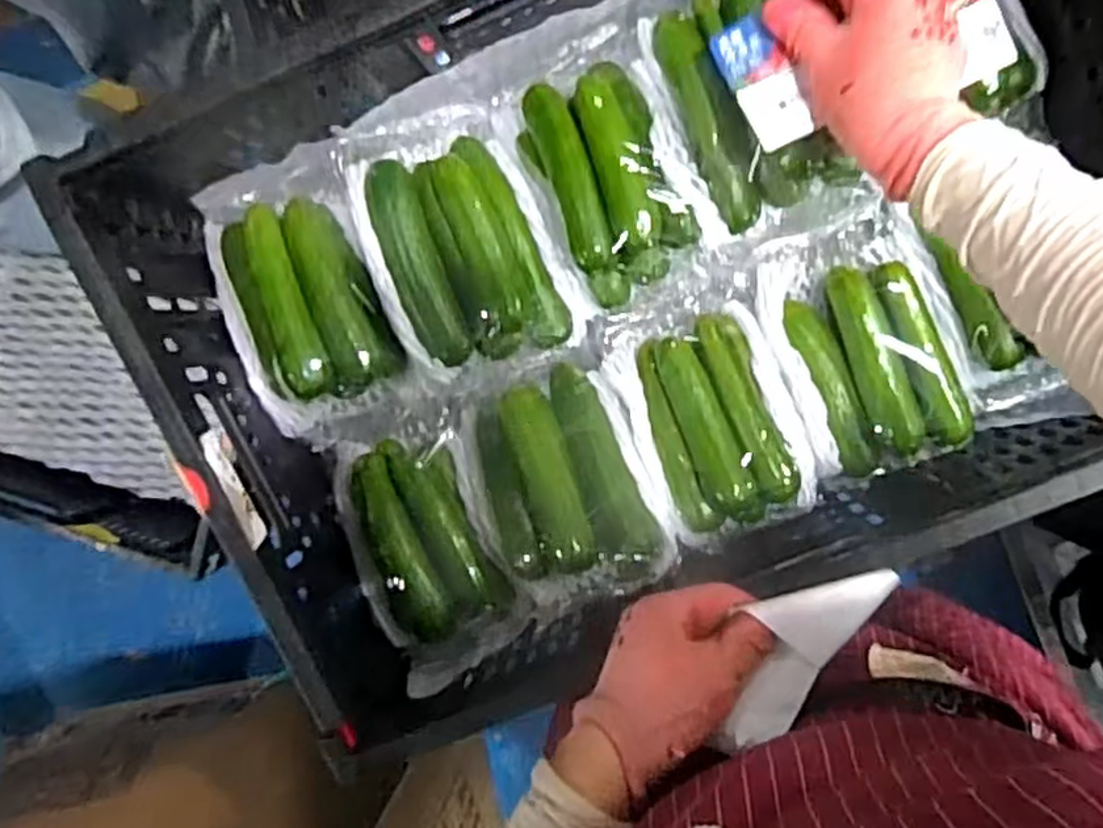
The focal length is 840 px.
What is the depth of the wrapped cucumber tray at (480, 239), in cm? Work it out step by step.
Edge pixels: (395, 156), (488, 362)
Physical span ≈ 15.4 cm
Span in the image = √((488 - 395)² + (362 - 156)²) = 226 px
Distance = focal length × physical span / span in the image = 840 × 15.4 / 226 = 57.2 cm
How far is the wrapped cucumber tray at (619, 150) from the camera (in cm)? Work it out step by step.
Edge pixels: (555, 65), (662, 278)
Physical span ≈ 15.8 cm
Span in the image = √((662 - 555)² + (278 - 65)²) = 238 px
Distance = focal length × physical span / span in the image = 840 × 15.8 / 238 = 55.8 cm
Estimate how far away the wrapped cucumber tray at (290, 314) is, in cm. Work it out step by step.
Edge pixels: (237, 174), (330, 443)
Physical span ≈ 19.4 cm
Span in the image = √((330 - 237)² + (443 - 174)²) = 285 px
Distance = focal length × physical span / span in the image = 840 × 19.4 / 285 = 57.2 cm
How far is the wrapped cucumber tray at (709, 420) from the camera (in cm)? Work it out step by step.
Edge pixels: (661, 303), (762, 525)
Physical span ≈ 16.4 cm
Span in the image = √((762 - 661)² + (525 - 303)²) = 244 px
Distance = focal length × physical span / span in the image = 840 × 16.4 / 244 = 56.5 cm
